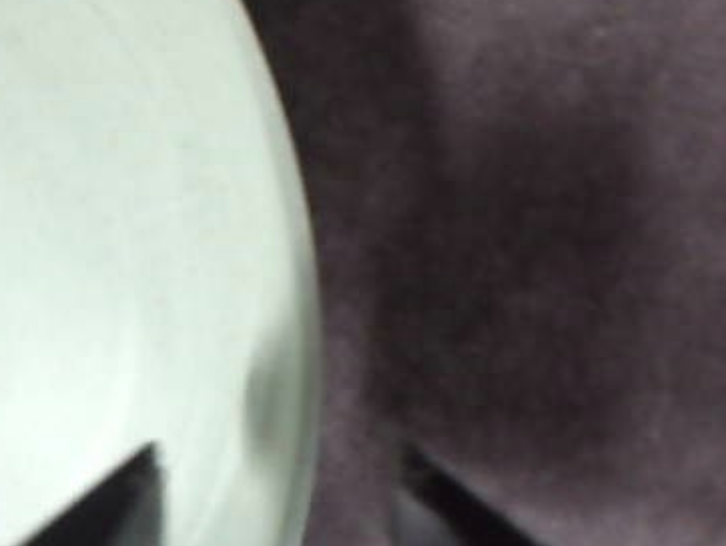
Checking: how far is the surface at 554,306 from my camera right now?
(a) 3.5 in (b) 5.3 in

b

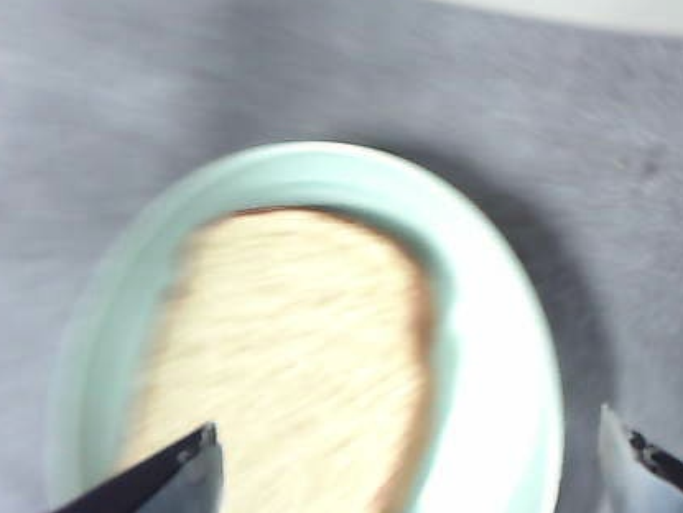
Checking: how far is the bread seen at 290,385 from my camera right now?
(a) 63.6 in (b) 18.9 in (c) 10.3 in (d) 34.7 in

c

